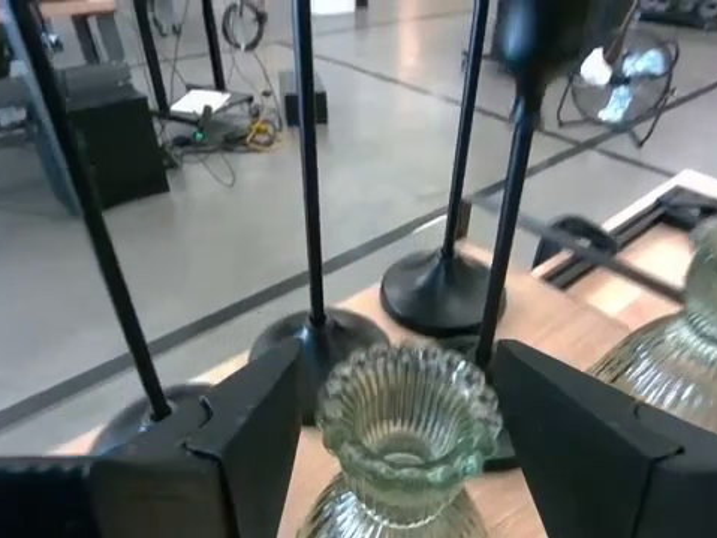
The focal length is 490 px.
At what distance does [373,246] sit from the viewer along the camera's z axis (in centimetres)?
203.8

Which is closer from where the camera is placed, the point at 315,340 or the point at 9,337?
the point at 315,340

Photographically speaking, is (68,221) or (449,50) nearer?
(68,221)

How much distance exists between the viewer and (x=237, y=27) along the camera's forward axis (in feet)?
9.720

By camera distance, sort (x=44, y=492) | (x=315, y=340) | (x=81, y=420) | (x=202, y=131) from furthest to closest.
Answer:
(x=202, y=131) > (x=81, y=420) > (x=315, y=340) > (x=44, y=492)

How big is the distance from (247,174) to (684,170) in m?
2.327

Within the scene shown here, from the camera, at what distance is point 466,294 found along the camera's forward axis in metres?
0.246

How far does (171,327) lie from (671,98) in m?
3.638

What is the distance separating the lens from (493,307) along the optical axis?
186 millimetres

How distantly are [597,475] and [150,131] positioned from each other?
246.9 centimetres

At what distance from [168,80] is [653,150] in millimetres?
3085

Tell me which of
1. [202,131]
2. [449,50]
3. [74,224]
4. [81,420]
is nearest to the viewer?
[81,420]

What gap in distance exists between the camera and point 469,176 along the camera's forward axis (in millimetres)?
2543

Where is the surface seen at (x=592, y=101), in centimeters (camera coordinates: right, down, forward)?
(145.9, -104.8, 302.8)

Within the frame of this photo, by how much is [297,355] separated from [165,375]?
1538mm

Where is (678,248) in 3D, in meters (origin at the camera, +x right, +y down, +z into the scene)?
(0.375, -0.024, 0.565)

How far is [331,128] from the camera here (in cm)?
304.0

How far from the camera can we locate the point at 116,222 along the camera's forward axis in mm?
2185

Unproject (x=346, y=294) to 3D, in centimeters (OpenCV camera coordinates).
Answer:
(-4.5, 9.5, 179.5)

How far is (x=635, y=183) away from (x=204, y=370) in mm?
2250

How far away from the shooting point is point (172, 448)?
6.0 cm

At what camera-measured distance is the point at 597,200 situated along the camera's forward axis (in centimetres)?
233.1

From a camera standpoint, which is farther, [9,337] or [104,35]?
[104,35]
